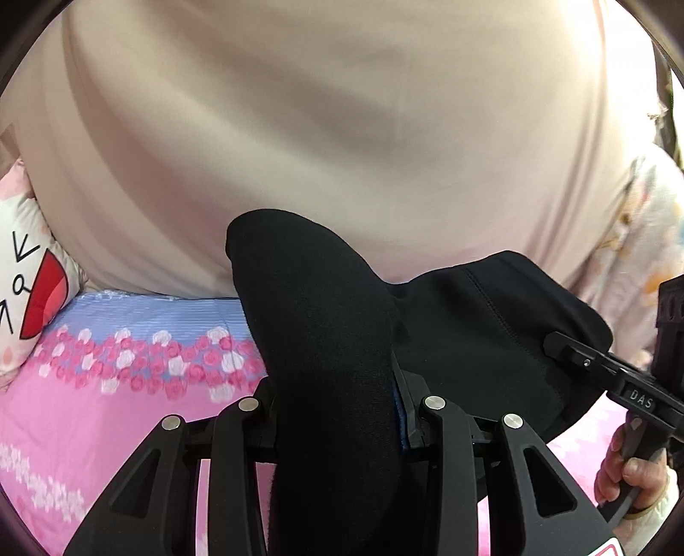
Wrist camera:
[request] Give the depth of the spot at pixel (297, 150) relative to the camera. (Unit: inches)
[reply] 9.6in
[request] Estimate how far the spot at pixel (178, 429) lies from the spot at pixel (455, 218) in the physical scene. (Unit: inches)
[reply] 14.5in
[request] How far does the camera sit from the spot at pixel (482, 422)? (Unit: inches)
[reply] 2.8in
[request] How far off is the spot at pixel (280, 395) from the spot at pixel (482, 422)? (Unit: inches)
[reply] 2.7in
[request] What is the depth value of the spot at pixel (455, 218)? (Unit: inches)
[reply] 13.1in
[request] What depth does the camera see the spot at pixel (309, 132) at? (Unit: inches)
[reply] 9.1in
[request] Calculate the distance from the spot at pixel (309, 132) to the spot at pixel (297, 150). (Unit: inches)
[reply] 0.9in
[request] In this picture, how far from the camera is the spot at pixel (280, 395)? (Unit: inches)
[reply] 3.2in
